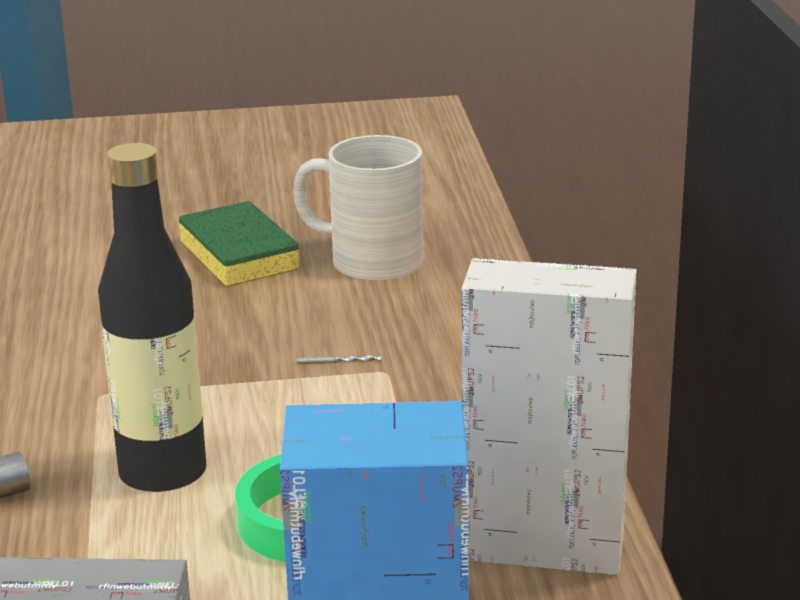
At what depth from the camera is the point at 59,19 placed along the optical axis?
2818 millimetres

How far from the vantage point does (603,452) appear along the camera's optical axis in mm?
1000

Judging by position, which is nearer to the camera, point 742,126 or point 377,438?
point 377,438

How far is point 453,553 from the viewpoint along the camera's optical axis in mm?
873

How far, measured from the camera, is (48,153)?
1.675 m

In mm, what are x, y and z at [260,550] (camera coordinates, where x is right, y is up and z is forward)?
(-87, -157, 1062)

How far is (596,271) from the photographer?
98.3 cm

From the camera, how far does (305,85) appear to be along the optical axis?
3668mm

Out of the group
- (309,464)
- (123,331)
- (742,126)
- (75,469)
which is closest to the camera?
(309,464)

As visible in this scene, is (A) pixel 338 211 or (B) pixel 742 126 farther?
(B) pixel 742 126

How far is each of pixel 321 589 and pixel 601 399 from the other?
20.9 cm

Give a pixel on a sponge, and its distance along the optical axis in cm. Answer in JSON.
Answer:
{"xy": [239, 243], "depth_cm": 141.9}

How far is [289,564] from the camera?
874 millimetres

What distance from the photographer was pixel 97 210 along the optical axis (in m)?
1.548

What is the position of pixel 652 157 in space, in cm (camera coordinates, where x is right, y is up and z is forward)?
(48.6, 27.4, 326.5)

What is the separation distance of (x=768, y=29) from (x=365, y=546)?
86.9cm

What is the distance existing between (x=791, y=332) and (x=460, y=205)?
1.075ft

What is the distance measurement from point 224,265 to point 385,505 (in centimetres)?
56.7
